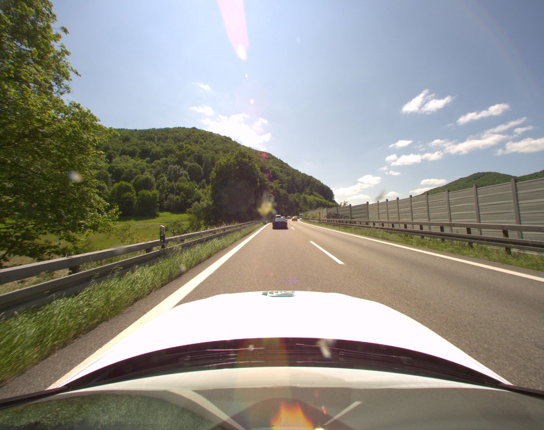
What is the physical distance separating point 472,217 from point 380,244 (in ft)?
24.5

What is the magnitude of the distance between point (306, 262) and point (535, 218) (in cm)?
1191

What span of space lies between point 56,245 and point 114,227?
1.70 meters

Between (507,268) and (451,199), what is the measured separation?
1091 centimetres

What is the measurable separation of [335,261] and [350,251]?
2325 millimetres

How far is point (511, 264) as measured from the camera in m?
5.98

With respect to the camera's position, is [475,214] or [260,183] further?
[260,183]

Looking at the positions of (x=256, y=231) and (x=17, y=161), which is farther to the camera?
(x=256, y=231)

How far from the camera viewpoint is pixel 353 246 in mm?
10203

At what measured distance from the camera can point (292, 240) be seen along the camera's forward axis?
1266 cm

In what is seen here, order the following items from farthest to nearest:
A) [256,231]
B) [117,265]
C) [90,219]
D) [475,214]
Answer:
1. [256,231]
2. [475,214]
3. [90,219]
4. [117,265]

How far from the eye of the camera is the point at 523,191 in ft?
33.2

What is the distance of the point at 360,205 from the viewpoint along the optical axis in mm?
28934

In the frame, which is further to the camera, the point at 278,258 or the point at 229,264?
the point at 278,258

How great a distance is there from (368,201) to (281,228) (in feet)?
40.6

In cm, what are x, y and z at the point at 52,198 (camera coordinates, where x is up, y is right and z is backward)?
(39, -567, -517)

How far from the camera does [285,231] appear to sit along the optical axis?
67.0 feet

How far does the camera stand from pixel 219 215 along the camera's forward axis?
4164cm

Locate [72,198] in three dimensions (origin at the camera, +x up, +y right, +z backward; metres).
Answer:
(0.55, -7.31, -7.32)

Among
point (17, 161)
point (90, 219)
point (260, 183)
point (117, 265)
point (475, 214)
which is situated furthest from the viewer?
point (260, 183)

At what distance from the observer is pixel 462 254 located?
7615 mm

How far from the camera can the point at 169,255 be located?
5775 millimetres

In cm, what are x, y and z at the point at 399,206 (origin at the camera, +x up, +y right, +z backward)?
(73, 1238, -2034)
